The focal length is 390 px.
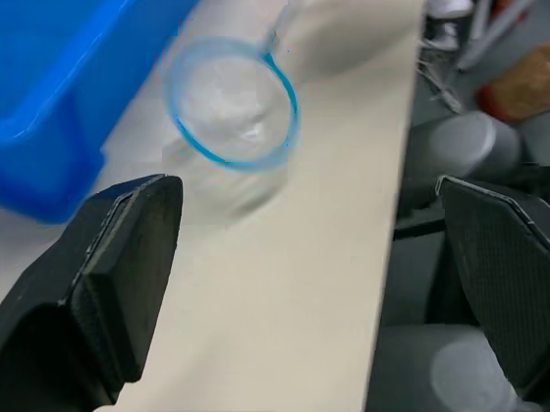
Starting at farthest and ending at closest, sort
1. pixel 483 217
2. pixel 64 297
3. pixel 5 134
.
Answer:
pixel 5 134, pixel 483 217, pixel 64 297

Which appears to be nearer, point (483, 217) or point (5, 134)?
point (483, 217)

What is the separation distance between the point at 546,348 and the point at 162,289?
2.88 inches

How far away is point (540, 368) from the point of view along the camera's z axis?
6.1 centimetres

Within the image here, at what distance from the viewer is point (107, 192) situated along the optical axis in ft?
0.24

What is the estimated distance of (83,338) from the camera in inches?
2.28

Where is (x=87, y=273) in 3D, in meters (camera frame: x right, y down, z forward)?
(-0.028, 0.010, 0.057)

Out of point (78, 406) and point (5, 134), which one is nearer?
point (78, 406)

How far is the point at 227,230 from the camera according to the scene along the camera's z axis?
231mm

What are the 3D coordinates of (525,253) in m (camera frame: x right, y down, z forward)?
(0.043, 0.008, 0.064)

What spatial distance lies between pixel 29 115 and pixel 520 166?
1.499 feet

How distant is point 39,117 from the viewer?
14.4 cm

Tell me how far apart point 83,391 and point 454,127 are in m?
0.44

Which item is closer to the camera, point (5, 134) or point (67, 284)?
point (67, 284)

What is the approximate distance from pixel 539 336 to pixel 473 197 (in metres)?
0.03

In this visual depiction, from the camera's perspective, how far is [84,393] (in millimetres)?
63

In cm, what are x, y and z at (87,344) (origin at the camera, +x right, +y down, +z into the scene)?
(-2.8, 2.1, 5.9)

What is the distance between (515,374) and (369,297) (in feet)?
0.56

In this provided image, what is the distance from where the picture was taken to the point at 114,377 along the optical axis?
0.07 metres

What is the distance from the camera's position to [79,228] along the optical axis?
0.07 metres

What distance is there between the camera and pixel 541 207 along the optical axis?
6.9cm

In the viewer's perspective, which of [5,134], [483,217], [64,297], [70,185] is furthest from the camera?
[70,185]

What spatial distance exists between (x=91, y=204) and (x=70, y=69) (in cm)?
11.2
